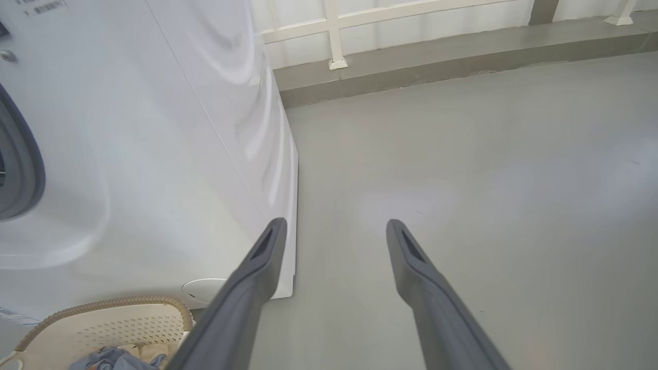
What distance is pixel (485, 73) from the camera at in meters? That's 0.879 m.
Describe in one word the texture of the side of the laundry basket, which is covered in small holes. Perforated
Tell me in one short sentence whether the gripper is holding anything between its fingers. No, the gripper's fingers are empty.
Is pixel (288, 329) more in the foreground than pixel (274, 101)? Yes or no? Yes.
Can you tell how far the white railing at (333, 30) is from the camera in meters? I'd estimate 0.821 m.
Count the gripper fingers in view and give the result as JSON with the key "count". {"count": 2}
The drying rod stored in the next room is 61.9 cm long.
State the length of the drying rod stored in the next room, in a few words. 61.9 cm long
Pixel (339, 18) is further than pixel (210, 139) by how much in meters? Around 0.570 m deeper.
